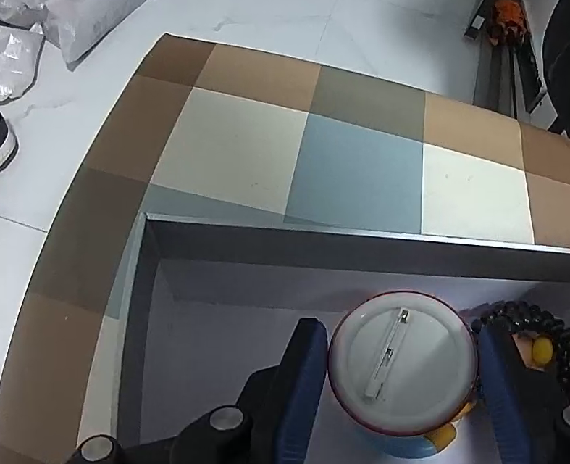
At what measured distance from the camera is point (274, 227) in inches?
4.82

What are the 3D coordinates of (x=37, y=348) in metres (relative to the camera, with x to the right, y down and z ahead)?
(-0.102, 0.045, 0.155)

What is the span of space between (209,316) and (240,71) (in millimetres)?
136

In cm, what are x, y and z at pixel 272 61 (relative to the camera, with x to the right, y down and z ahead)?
(-1.0, -9.5, 24.2)

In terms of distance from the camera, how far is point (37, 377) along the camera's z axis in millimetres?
150

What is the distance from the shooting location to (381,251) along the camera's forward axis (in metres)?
0.132

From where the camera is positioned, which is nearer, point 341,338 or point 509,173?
point 341,338

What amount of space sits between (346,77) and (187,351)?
17.1 cm

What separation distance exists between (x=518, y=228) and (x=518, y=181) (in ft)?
0.106

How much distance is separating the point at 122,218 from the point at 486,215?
0.573 ft

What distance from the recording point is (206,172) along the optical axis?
0.203 metres

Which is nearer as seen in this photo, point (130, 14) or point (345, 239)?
point (345, 239)

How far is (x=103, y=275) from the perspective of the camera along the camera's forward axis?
17.3 cm

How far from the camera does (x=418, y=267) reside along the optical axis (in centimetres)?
14.1

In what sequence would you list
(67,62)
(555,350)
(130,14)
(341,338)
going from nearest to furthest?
(341,338) → (555,350) → (67,62) → (130,14)

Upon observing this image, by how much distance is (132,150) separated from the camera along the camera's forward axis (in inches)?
8.01

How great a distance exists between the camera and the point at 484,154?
228 mm
